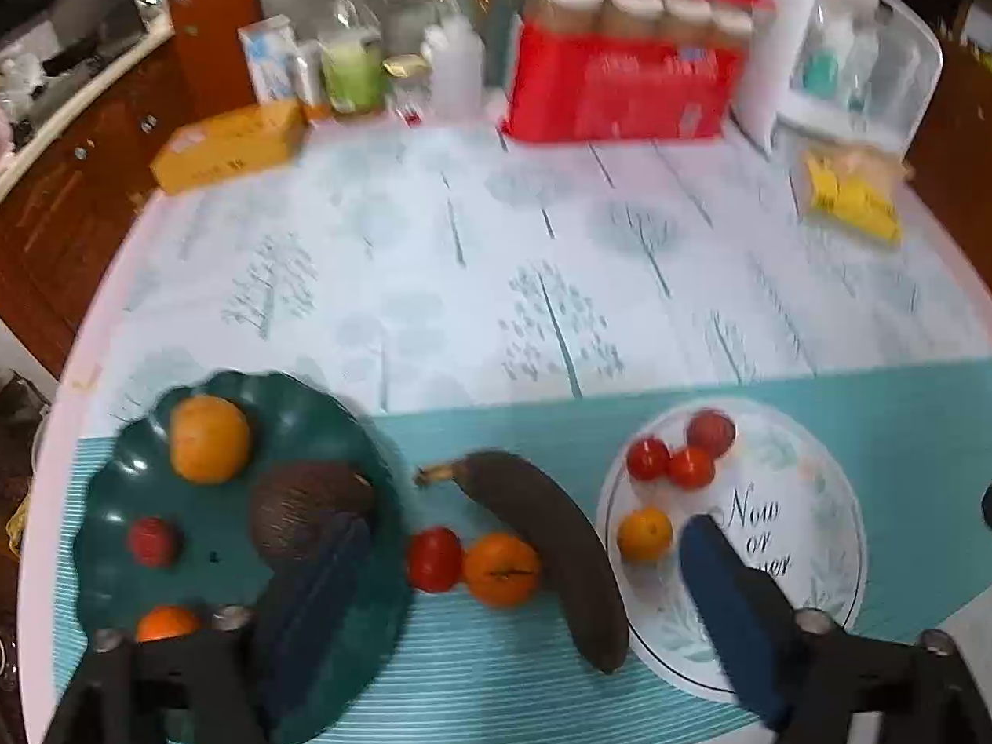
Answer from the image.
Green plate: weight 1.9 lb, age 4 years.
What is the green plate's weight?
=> 1.9 lb
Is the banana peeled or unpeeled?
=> The banana is unpeeled.
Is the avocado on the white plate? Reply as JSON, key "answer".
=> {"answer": "no"}
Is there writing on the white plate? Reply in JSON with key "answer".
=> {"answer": "yes"}
